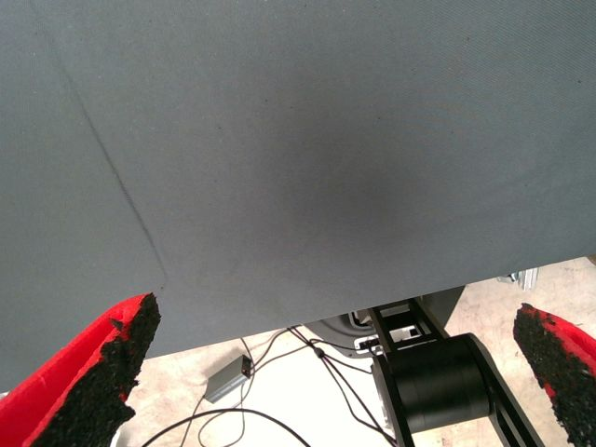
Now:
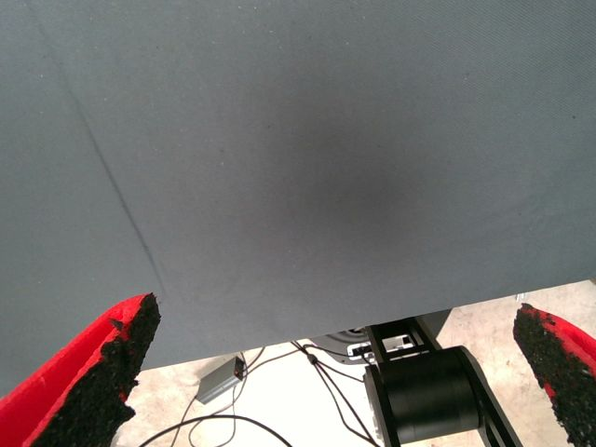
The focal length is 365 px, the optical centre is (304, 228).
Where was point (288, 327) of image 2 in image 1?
[292, 310]
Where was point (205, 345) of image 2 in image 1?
[209, 331]
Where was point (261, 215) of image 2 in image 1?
[261, 193]
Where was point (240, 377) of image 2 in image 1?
[248, 375]
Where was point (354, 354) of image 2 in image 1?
[361, 347]
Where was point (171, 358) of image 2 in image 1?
[176, 345]
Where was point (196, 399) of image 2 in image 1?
[204, 398]
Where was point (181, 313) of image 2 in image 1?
[184, 298]
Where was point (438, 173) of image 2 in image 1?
[441, 145]
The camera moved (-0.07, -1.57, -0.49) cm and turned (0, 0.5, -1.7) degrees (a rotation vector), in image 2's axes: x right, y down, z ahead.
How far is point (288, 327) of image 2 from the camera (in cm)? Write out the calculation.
Match in image 1: (292, 310)
Lens distortion: small
Corrected for the turn = (292, 310) rotated by (0, -0.5, 1.7) degrees = (286, 310)
Disparity in y = 310 − 327 = -17 px
Pixels from centre = 310 − 228 = 82 px
Depth = (focal length × move down − pixels from centre × move ahead) ÷ disparity = (365 × (-1.57) − 82 × (-0.49)) ÷ (-17) = (-573.05 − (-40.18)) ÷ (-17) = -532.87 ÷ (-17) = 31.3 cm
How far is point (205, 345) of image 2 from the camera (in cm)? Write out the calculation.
Match in image 1: (209, 331)
Lens distortion: small
Corrected for the turn = (209, 331) rotated by (0, -0.5, 1.7) degrees = (203, 328)
Disparity in y = 328 − 345 = -17 px
Pixels from centre = 328 − 228 = 100 px
Depth = (focal length × move down − pixels from centre × move ahead) ÷ disparity = (365 × (-1.57) − 100 × (-0.49)) ÷ (-17) = (-573.05 − (-49)) ÷ (-17) = -524.05 ÷ (-17) = 30.8 cm
